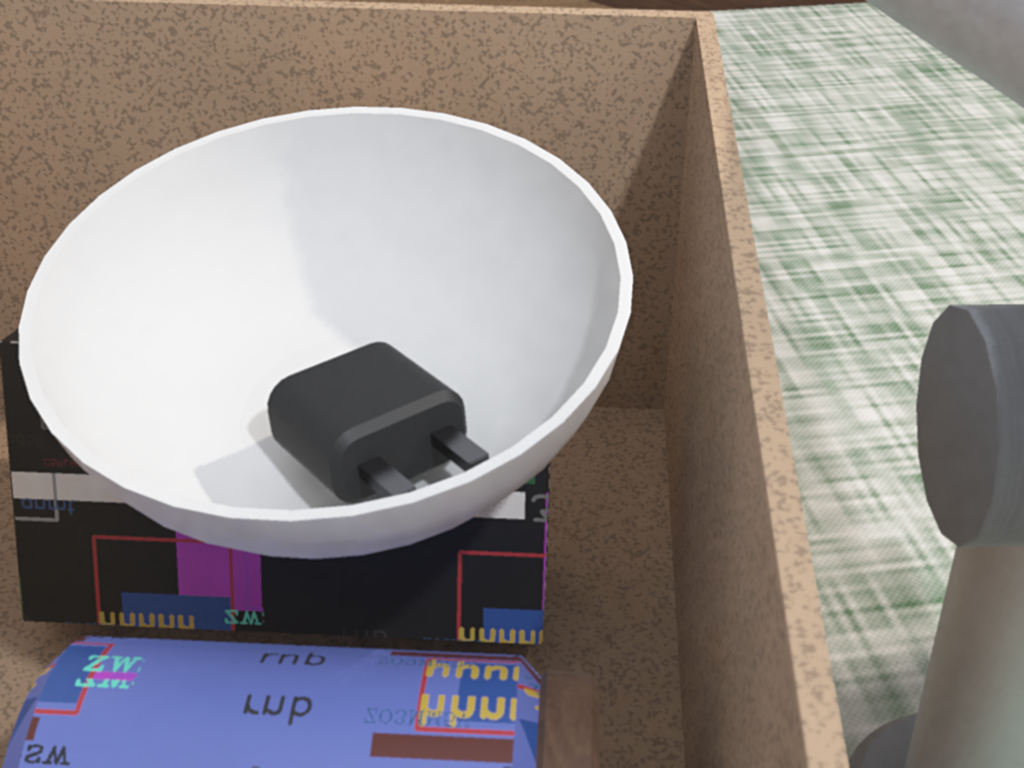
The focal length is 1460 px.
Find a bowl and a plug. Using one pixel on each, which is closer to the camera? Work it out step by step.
Bowl: at (308, 283), depth ≈ 44.6 cm
Plug: at (370, 423), depth ≈ 37.1 cm
Compare the depths: 37.1 < 44.6
Closer to the camera: plug
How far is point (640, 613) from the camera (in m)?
0.502
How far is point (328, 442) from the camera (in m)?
0.369
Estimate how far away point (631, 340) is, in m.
0.587
